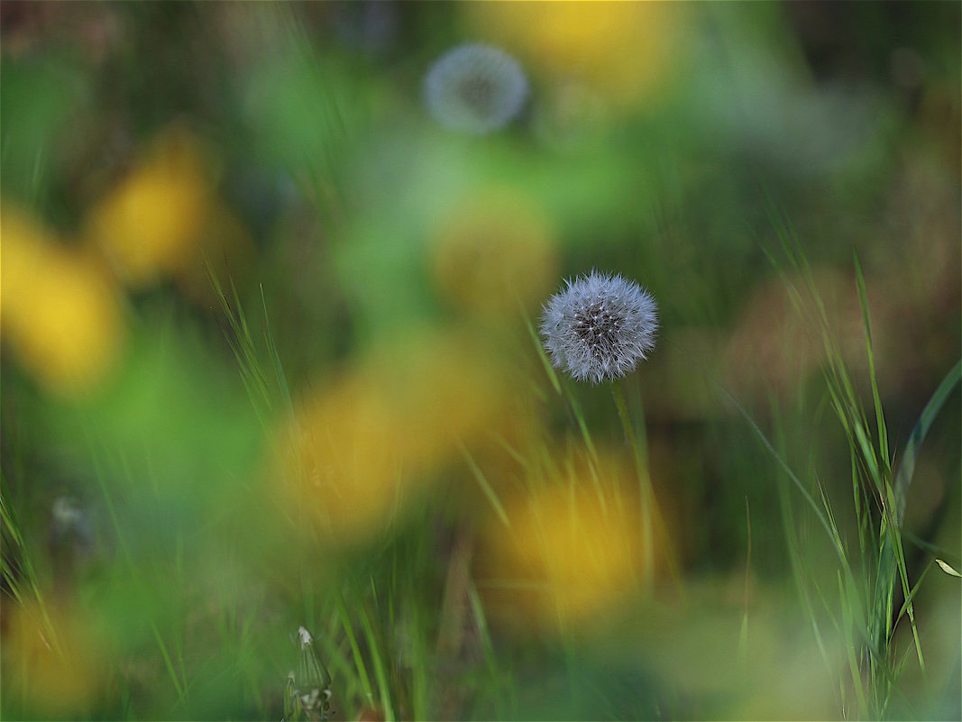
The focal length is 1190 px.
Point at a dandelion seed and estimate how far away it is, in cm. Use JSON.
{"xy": [600, 327], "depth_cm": 40.2}
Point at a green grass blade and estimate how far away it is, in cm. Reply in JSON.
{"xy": [872, 362], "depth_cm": 38.2}
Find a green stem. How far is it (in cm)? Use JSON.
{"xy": [642, 485], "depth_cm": 41.9}
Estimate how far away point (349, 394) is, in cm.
47.3
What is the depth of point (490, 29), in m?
0.596
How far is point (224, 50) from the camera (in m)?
0.607
